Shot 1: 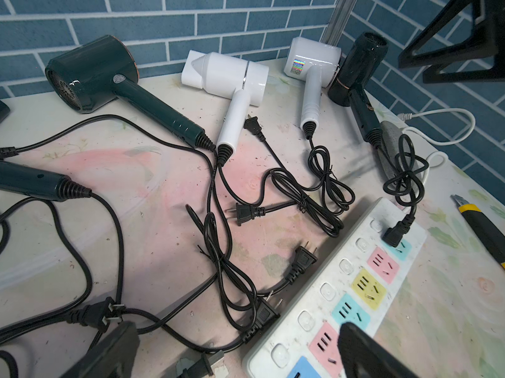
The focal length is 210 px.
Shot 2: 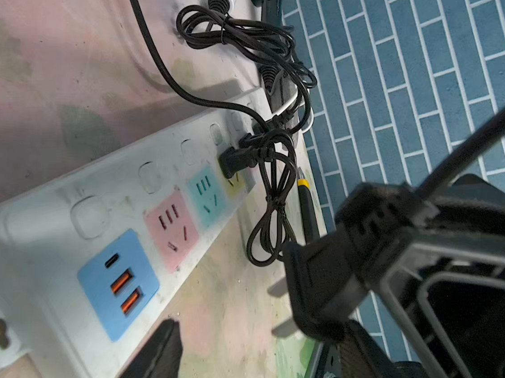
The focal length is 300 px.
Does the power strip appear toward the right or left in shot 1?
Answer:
Right.
